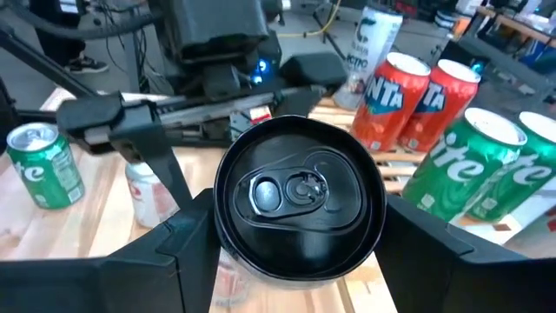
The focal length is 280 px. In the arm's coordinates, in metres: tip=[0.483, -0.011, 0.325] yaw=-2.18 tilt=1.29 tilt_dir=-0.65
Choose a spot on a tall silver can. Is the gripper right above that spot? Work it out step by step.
Tall silver can: at (379, 25)
Going straight down, the gripper lands at: (303, 202)
Error right in the picture ~ 0.127 m
Error up in the picture ~ 0.336 m
Picture right, in the arm's axes = (cos(yaw), sin(yaw)) = (cos(-2.18), sin(-2.18)) = (-0.572, -0.820)
Picture up, in the arm's axes = (-sin(yaw), cos(yaw)) = (0.820, -0.572)
Move = error right * picture right + error up * picture up = 0.127 * (-0.572, -0.820) + 0.336 * (0.820, -0.572) = (0.203, -0.296) m
Target = tip + move = (0.483, -0.011) + (0.203, -0.296) = (0.686, -0.307) m
Length of the move = sqrt(0.203**2 + (-0.296)**2) = 0.359 m
Lined up (within 0.02 m)? 0.359 >= 0.02, so no
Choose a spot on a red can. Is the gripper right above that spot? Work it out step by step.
Red can: at (450, 94)
Going straight down, the gripper lands at: (303, 202)
Error right in the picture ~ 0.213 m
Error up in the picture ~ 0.249 m
Picture right, in the arm's axes = (cos(yaw), sin(yaw)) = (cos(-2.18), sin(-2.18)) = (-0.572, -0.820)
Picture up, in the arm's axes = (-sin(yaw), cos(yaw)) = (0.820, -0.572)
Move = error right * picture right + error up * picture up = 0.213 * (-0.572, -0.820) + 0.249 * (0.820, -0.572) = (0.082, -0.317) m
Target = tip + move = (0.483, -0.011) + (0.082, -0.317) = (0.565, -0.328) m
Length of the move = sqrt(0.082**2 + (-0.317)**2) = 0.327 m
Lined up (within 0.02 m)? 0.327 >= 0.02, so no
